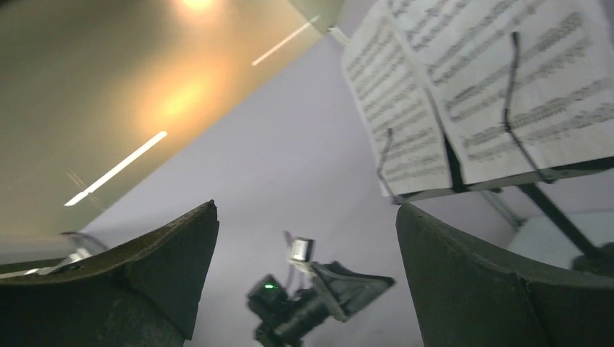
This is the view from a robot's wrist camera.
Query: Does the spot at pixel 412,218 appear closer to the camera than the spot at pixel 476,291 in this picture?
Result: No
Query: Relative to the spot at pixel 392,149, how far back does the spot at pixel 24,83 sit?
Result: 41.2 centimeters
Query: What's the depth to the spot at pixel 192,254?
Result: 11.7 centimeters
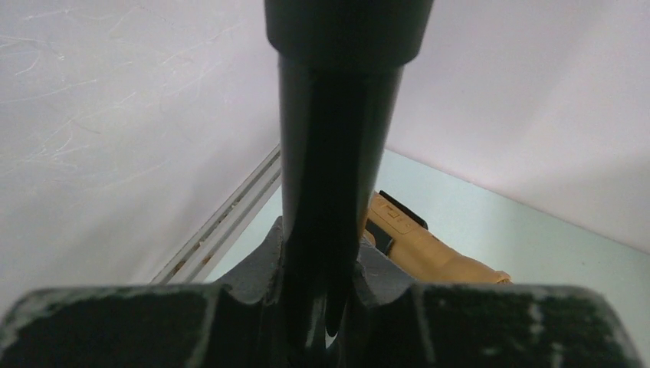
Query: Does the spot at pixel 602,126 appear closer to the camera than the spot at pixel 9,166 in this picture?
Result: No
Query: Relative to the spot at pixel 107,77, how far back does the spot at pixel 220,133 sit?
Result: 19.1 centimeters
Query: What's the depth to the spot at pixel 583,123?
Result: 48.8 centimeters
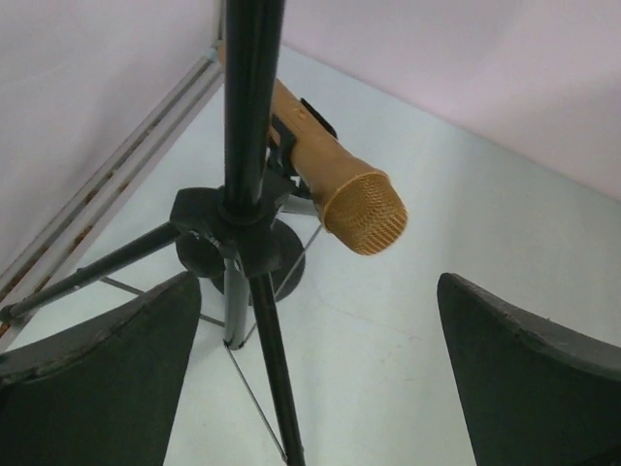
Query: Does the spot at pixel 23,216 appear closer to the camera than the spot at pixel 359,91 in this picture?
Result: Yes
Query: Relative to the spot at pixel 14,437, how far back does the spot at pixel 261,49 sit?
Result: 7.3 centimeters
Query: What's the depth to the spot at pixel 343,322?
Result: 47.3 centimeters
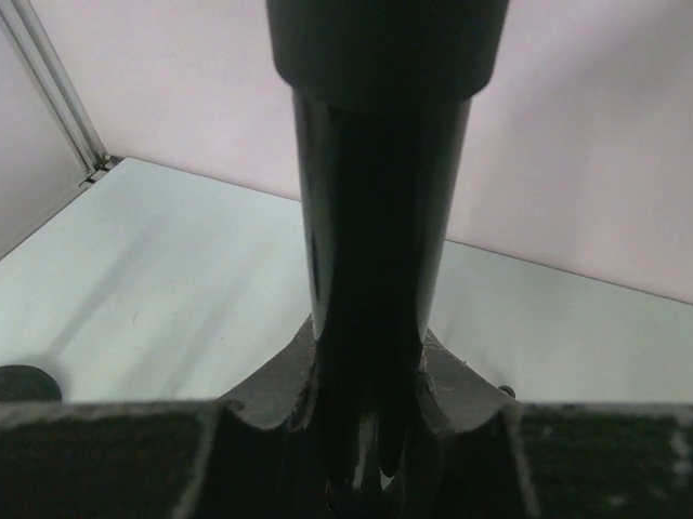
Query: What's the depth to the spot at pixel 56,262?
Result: 58.1 centimeters
